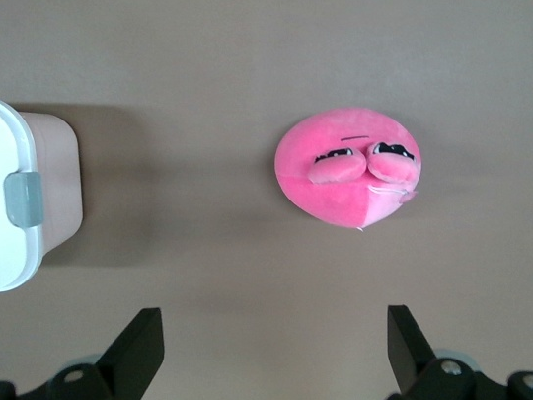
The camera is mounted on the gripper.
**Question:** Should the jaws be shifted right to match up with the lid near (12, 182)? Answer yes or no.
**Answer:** No

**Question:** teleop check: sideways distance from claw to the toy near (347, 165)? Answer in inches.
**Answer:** 2.4 in to the right

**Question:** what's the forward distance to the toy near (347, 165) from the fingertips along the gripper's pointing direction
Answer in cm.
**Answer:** About 23.1 cm

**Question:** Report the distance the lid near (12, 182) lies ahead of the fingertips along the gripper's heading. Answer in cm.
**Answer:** About 27.9 cm

